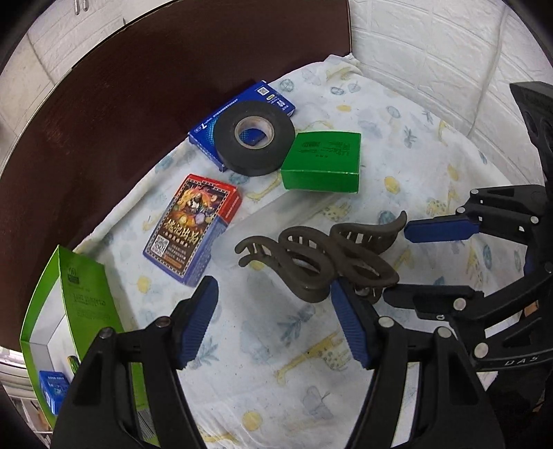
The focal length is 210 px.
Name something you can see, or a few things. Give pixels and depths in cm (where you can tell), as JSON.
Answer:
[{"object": "animal-print cloth", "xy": [283, 397], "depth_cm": 11.2}, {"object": "black tape roll", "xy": [254, 136], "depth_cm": 19.0}, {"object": "card deck", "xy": [194, 228], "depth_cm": 15.8}, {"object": "open lime carton", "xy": [80, 304]}, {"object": "hair clip", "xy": [318, 263], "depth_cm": 11.7}, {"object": "blue box", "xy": [203, 133], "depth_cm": 18.1}]

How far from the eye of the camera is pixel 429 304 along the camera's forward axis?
0.085 m

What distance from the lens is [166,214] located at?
6.62 inches

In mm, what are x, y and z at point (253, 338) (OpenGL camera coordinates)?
(-17, -79, -134)

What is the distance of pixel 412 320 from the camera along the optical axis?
0.119m

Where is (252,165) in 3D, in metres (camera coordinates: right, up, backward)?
(-0.021, 0.050, -0.169)

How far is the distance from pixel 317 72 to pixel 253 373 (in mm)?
320

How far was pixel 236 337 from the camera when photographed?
136 mm

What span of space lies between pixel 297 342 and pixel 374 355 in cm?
7.9

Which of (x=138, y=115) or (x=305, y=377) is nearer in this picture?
(x=305, y=377)

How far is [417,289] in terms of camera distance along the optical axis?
0.302ft

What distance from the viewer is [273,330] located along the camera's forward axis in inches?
5.31

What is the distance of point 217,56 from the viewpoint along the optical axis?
0.153 metres

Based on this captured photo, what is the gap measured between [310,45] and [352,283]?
0.953 ft

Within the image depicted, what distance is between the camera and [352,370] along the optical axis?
114 mm

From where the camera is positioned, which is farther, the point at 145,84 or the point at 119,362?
the point at 145,84

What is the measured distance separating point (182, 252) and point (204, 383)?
0.106 metres

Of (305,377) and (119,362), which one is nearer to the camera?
(119,362)
